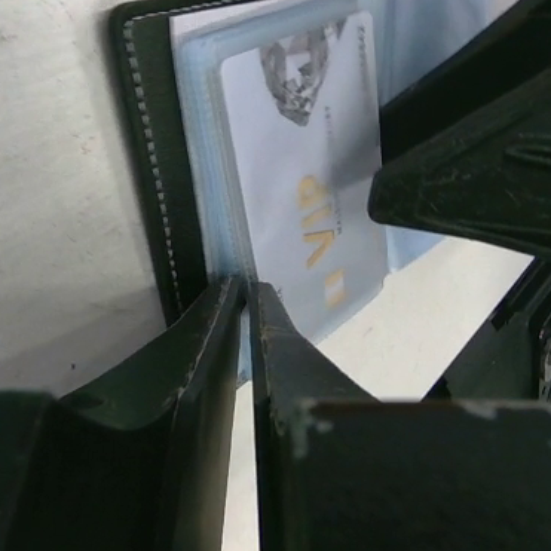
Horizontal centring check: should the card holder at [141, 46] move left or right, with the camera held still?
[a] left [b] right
b
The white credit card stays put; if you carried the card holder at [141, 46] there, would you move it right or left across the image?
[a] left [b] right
b
